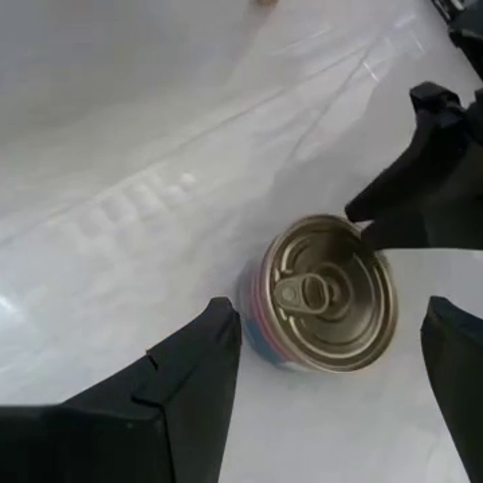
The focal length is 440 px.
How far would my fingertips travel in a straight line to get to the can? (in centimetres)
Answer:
11.9 cm
